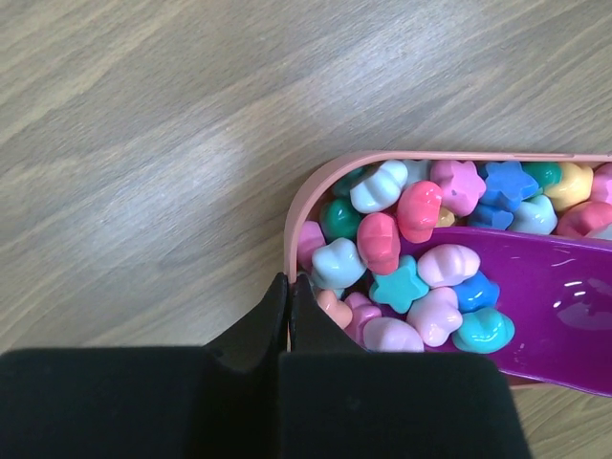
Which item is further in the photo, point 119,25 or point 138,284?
point 138,284

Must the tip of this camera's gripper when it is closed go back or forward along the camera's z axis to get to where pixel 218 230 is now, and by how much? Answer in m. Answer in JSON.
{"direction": "forward", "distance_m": 0.026}

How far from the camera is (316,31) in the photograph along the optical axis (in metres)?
0.16

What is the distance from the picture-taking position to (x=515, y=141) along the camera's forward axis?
7.19 inches

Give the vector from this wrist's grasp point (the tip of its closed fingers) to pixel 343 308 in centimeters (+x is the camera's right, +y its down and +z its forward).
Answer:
(2.1, 1.2, 0.7)

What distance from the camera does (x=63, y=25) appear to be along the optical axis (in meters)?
0.15

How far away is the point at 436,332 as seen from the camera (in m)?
0.14

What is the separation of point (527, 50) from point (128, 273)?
21.4cm

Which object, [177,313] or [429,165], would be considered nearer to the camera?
[429,165]

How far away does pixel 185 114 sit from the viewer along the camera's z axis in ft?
0.53

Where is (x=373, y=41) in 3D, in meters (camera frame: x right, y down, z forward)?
(0.029, -0.085, 0.164)

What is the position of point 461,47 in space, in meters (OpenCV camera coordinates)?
(0.070, -0.085, 0.169)

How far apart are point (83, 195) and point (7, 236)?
0.04 metres

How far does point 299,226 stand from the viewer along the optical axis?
5.54 inches

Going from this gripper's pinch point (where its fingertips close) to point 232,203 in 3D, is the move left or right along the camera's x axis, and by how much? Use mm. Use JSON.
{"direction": "left", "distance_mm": 29}

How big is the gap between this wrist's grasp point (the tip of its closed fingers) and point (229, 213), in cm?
4.8

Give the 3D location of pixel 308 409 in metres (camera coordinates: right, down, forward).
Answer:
(0.000, 0.015, 0.031)

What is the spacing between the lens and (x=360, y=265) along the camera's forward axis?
15.0 centimetres

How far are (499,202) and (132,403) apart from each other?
0.510 ft

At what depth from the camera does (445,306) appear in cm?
14.6

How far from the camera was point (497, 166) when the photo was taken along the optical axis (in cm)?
15.6

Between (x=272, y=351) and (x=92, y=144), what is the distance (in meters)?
0.14

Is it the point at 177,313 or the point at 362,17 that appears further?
the point at 177,313

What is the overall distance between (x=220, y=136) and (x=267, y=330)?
0.10 m

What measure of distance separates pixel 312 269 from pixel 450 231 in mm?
57
